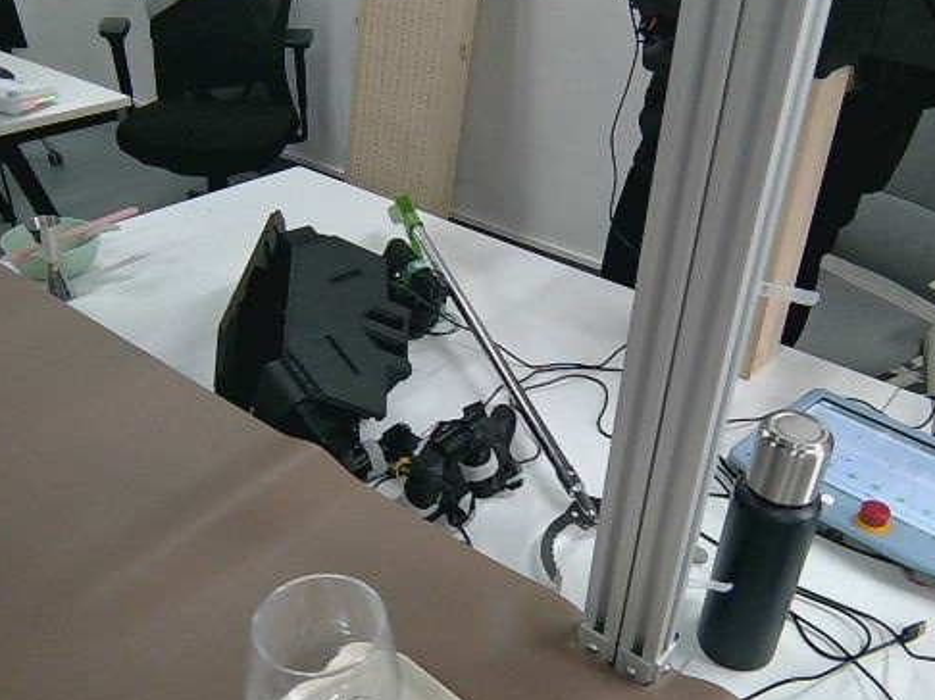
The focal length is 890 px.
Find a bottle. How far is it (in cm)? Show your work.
Position in the image: (776, 499)
Edge pixels: (724, 529), (806, 551)
Apparent size = sqrt((806 - 724)^2 + (551 - 529)^2) = 85 px
Real size ≈ 6.5 cm
Depth = focal length * real size / apparent size = 890 * 6.5 / 85 = 68.1 cm
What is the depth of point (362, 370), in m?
0.96
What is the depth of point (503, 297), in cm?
136.7
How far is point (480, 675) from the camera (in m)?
0.64
